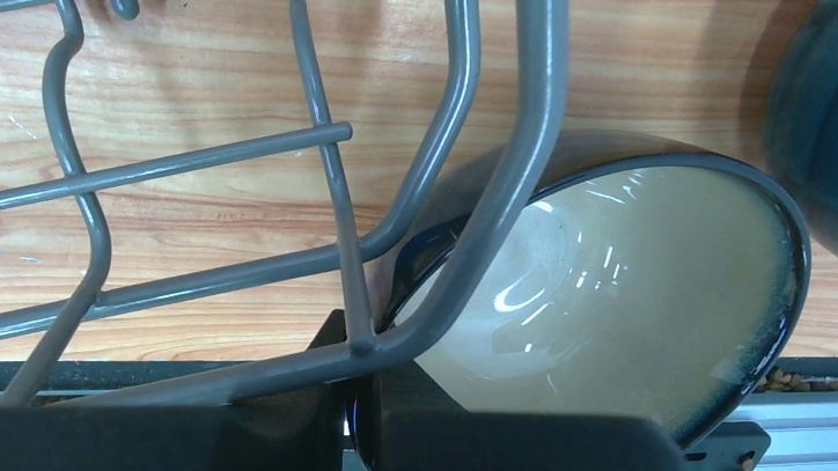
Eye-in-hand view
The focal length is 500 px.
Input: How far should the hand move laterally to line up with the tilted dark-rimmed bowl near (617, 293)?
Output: To line the gripper up with the tilted dark-rimmed bowl near (617, 293), it needs to move 8.0 cm to the right.
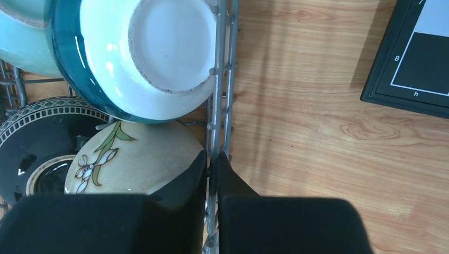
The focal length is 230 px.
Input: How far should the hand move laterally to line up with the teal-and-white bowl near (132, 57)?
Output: To line the gripper up with the teal-and-white bowl near (132, 57), it needs to move 3.7 cm to the left.
